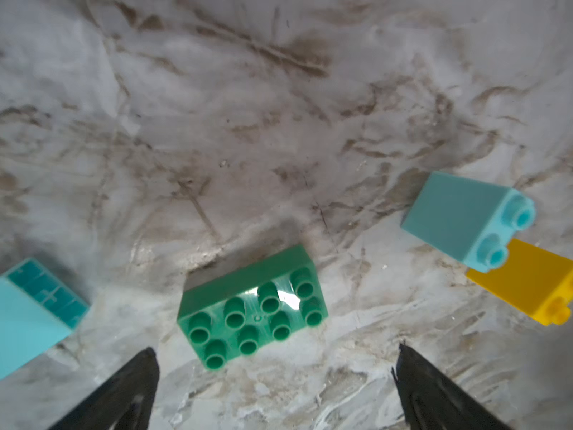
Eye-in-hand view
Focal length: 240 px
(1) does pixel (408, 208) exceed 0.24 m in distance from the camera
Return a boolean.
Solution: false
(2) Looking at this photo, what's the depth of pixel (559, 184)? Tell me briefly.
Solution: 0.159 m or so.
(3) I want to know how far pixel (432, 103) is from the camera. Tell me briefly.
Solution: Depth: 0.122 m.
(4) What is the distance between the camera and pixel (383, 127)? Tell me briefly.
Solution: I'd say 0.120 m.
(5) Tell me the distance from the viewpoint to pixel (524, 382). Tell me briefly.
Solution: I'd say 0.225 m.
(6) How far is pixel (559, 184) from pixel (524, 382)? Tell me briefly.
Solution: Somewhere around 0.181 m.
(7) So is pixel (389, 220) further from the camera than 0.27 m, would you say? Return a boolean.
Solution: false
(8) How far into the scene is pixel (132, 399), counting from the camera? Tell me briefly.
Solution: Pixel (132, 399) sits about 0.074 m away.
